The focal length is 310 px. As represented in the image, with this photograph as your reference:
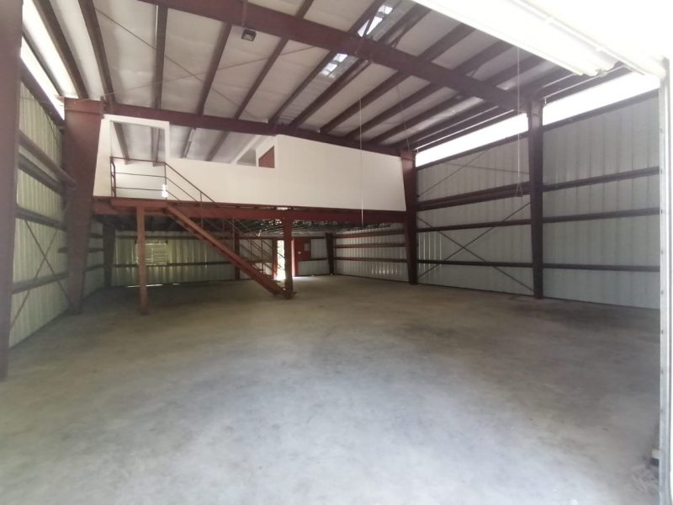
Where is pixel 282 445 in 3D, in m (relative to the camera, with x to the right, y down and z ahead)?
(-0.46, 1.63, 2.62)

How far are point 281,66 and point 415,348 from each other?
7197 mm

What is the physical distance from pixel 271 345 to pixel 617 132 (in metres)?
9.88

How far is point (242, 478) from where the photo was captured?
88.1 inches

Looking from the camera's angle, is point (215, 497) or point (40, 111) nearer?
point (215, 497)

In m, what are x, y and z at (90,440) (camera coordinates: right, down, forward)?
(-2.14, 1.63, 2.71)

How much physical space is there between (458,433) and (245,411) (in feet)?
6.79

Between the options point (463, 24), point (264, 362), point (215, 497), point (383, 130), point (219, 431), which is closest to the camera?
point (215, 497)

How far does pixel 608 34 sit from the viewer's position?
1598 mm

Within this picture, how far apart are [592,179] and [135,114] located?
1294 centimetres

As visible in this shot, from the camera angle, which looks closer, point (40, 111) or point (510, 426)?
point (510, 426)

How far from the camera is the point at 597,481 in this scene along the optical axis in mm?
2203

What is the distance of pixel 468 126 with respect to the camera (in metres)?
11.4

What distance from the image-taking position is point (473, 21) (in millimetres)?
1819

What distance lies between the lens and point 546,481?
2.20m

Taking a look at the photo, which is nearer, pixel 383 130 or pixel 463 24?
pixel 463 24

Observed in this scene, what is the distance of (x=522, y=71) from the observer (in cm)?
805

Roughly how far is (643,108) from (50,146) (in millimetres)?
14239

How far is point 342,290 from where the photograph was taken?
40.8 feet

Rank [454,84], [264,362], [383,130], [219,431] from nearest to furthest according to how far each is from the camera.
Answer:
[219,431] → [264,362] → [454,84] → [383,130]

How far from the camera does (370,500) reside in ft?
6.68

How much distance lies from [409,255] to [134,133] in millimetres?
11979

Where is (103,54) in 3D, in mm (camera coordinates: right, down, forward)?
(-4995, -4239, 6672)
